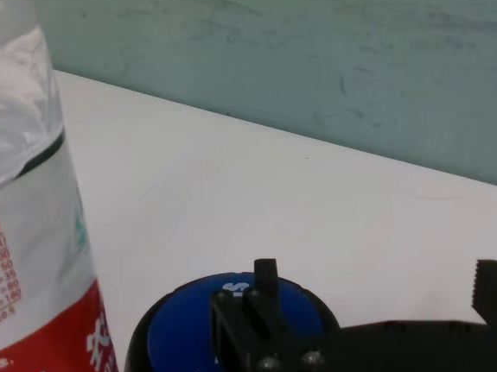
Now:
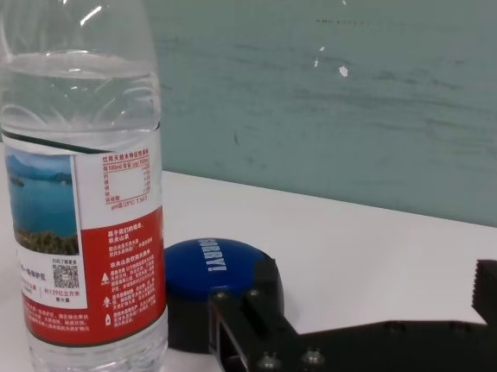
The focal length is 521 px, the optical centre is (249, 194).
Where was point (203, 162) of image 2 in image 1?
[299, 115]
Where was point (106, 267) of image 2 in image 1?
out of view
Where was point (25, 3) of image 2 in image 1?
out of view
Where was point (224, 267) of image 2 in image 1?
hidden
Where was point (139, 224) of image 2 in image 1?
[3, 361]
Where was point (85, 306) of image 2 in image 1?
out of view
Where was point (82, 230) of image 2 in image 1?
out of view
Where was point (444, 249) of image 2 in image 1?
out of view
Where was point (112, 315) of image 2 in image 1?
out of view
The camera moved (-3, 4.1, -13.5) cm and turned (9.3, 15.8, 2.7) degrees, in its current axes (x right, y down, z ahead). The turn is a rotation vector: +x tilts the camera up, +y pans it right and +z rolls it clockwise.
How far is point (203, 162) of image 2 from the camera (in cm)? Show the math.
In image 1: (299, 115)
Lens distortion: small
With the camera's turn undone = (299, 115) rotated by (-9.3, -15.8, -2.7) degrees = (152, 201)
Shift in x = 152 - 203 = -51 px
Pixels from centre = 152 - 249 = -97 px
Depth = (focal length · move right - pixels from centre · move ahead) / shift = (521 · (-3) - (-97) · (-13.5)) / (-51) = (-1563 - 1309.5) / (-51) = -2872.5 / (-51) = 56.3 cm
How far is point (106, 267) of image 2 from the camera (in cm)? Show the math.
In image 1: out of view, so can't triangulate
Depth ≈ 21.4 cm
